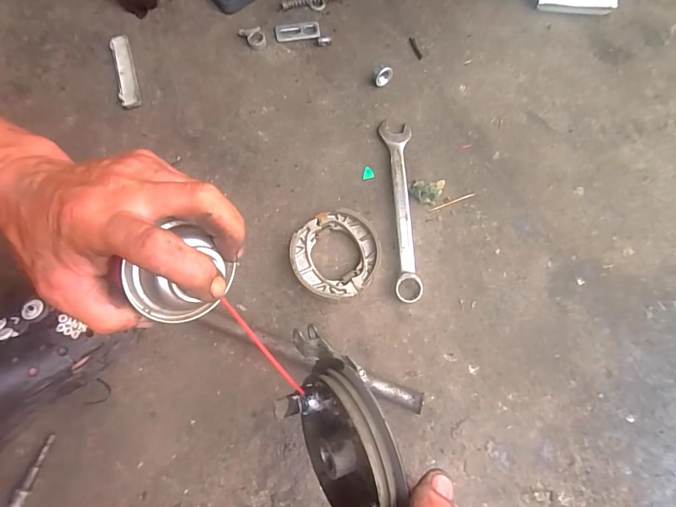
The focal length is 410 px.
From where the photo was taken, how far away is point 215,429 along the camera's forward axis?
41.4 centimetres

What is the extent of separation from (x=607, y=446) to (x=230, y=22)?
0.688 m

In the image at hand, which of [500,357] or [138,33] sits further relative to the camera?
[138,33]

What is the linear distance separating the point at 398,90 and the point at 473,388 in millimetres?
380

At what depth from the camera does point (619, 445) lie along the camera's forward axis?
40.8 centimetres

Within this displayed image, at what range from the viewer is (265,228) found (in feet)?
1.598

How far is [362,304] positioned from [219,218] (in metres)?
0.265

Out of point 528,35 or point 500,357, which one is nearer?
point 500,357

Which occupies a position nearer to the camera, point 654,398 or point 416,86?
point 654,398

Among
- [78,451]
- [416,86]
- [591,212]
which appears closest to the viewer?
[78,451]

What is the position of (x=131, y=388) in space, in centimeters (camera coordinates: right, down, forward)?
(-21.9, 14.3, 43.1)

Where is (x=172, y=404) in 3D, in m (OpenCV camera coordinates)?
(-0.173, 0.157, 0.424)

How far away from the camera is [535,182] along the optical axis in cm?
49.4

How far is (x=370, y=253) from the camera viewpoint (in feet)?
1.507

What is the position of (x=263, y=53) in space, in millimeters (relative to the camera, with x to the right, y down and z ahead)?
(-102, -273, 556)

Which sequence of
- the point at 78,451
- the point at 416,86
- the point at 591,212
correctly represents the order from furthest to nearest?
1. the point at 416,86
2. the point at 591,212
3. the point at 78,451

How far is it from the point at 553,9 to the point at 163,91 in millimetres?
547

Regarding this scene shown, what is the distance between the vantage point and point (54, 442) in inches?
16.12

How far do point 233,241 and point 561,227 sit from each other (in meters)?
0.406

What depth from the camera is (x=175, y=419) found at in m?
0.418

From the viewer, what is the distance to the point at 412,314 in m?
0.450

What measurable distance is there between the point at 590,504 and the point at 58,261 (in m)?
0.489

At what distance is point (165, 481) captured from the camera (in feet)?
1.319
